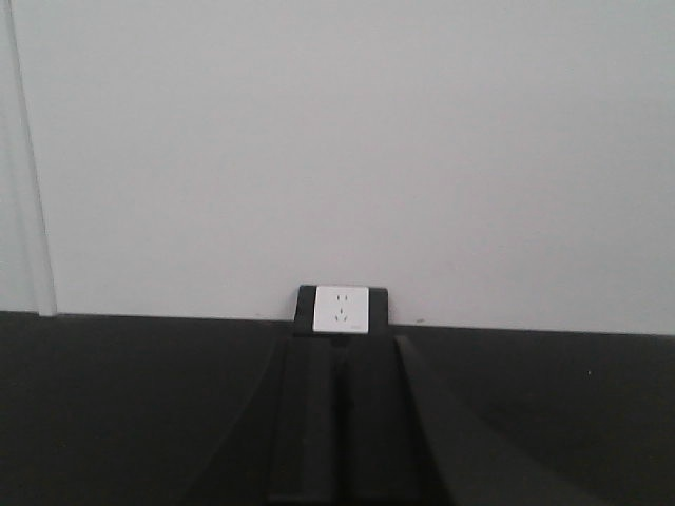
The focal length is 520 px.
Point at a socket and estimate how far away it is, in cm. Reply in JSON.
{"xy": [341, 306], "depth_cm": 82.8}
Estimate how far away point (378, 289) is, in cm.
85.4
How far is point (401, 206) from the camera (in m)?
0.825
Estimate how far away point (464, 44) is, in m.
0.753
